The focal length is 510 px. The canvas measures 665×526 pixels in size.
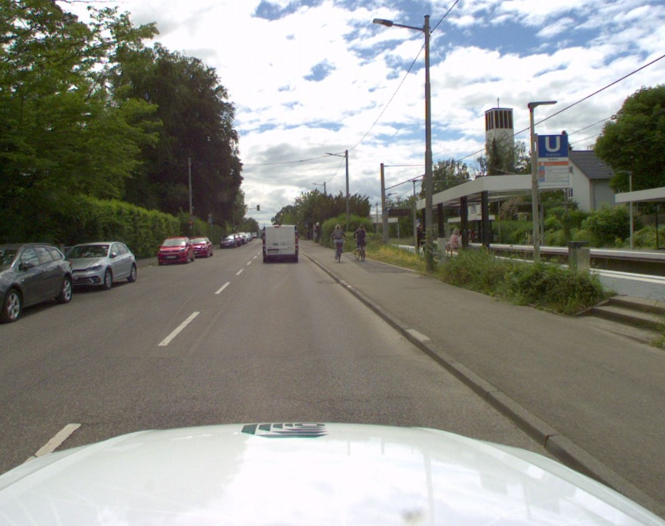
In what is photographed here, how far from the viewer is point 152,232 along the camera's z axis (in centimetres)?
3417

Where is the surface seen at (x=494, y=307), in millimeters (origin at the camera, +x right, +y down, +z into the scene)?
(3000, 820, 10157)

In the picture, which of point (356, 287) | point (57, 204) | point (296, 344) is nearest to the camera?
point (296, 344)

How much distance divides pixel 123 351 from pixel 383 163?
32.7m

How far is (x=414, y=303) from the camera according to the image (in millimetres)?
10729

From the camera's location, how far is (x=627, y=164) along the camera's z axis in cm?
4752

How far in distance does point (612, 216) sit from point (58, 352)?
110ft

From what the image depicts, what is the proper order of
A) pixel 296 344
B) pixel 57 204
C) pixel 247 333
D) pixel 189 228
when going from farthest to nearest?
pixel 189 228 > pixel 57 204 > pixel 247 333 > pixel 296 344

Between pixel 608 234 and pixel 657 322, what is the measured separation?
29.0m

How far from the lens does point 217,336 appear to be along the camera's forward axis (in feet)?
25.4

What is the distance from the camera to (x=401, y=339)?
7.57 metres

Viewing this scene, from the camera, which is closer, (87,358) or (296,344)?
(87,358)

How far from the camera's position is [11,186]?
14700 millimetres

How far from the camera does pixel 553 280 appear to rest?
10.0 metres

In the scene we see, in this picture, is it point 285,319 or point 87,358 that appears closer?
point 87,358

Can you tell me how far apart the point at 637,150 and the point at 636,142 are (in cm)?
199

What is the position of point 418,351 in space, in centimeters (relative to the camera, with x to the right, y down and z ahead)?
(107, 112, 693)

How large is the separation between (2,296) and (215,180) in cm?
6101

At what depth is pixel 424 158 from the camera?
1762 cm

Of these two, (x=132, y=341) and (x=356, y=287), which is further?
(x=356, y=287)

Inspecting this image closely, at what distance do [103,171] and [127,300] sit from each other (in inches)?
300

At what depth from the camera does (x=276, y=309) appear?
34.3 feet

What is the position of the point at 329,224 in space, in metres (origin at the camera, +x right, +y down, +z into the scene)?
(-0.57, -3.74, 50.10)
